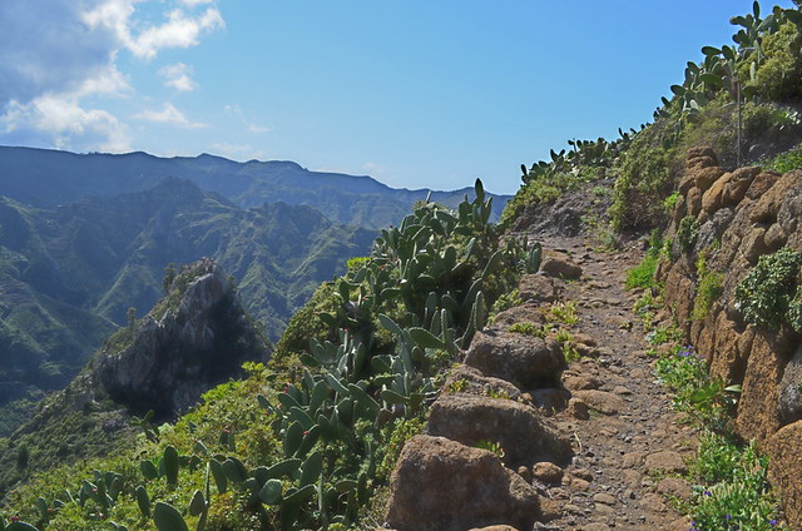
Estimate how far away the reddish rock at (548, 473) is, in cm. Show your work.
Opposite edges: (532, 473), (564, 473)
Real size: about 25.6 cm
Apparent size = 564 - 532 = 32 px
Focal length: about 650 px
Depth = focal length * real size / apparent size = 650 * 25.6 / 32 = 520.0 cm
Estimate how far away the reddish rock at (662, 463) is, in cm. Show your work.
Opposite edges: (643, 465), (685, 461)
Real size: about 34.0 cm
Apparent size = sqrt((685 - 643)^2 + (465 - 461)^2) = 42 px
Depth = focal length * real size / apparent size = 650 * 34.0 / 42 = 526.2 cm
